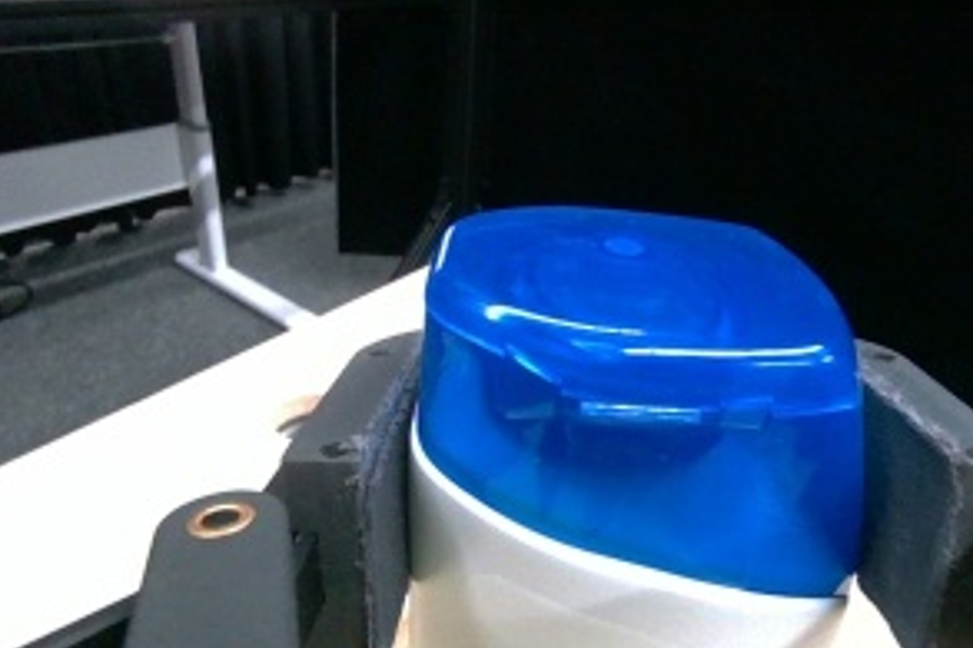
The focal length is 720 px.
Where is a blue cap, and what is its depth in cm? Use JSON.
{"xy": [642, 390], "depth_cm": 7.0}
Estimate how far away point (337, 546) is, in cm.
7.2
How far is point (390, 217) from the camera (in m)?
1.68
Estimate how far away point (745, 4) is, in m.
1.13
